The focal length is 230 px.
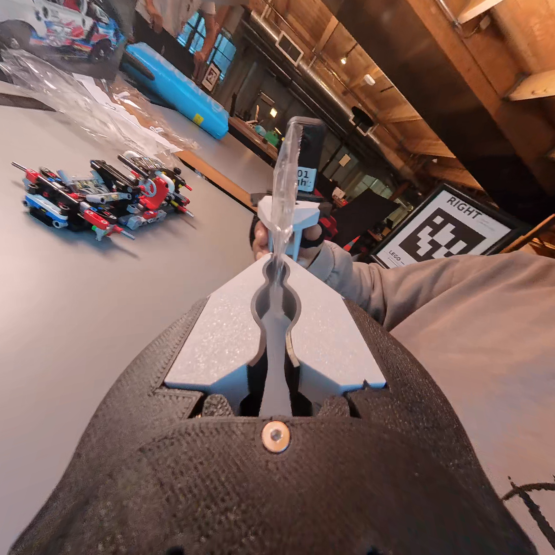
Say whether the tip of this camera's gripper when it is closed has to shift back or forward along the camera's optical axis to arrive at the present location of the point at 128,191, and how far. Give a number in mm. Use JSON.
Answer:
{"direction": "forward", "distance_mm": 131}

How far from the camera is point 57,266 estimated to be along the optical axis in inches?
8.15

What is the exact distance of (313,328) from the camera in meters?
0.082

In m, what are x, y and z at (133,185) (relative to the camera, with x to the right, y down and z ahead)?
(-0.178, -0.114, 0.289)

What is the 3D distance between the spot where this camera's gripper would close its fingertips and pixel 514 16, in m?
4.697

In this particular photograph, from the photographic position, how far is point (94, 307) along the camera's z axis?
0.202m

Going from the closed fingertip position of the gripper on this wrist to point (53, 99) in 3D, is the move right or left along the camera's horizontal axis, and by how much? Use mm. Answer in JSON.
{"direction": "left", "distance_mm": 348}

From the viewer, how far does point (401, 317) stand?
0.412 metres

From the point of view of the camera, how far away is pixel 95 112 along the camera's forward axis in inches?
14.59

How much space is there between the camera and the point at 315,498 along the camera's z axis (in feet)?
0.137

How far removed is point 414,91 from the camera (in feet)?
11.132

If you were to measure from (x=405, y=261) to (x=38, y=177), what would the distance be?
2.691ft

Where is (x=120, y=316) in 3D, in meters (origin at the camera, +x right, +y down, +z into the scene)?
(-0.142, 0.035, 0.210)

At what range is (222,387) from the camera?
0.065 m

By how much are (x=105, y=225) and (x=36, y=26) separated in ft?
1.324

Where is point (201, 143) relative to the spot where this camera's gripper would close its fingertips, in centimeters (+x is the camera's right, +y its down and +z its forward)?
(-25.3, -43.0, 61.7)

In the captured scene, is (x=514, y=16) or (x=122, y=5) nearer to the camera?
(x=122, y=5)

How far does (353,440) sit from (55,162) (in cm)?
44.4

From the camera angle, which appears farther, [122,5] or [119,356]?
[122,5]

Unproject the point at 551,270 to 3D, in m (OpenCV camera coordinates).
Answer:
(0.350, -0.009, 0.297)

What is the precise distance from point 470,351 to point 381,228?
464.5 cm

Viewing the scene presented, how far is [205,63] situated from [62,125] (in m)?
3.837

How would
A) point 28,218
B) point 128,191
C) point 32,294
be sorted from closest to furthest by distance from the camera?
point 32,294 → point 28,218 → point 128,191

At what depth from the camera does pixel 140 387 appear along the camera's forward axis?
63 millimetres

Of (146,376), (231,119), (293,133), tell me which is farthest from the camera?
(231,119)

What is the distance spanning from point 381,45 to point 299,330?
4.592 m

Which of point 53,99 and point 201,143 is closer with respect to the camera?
point 53,99
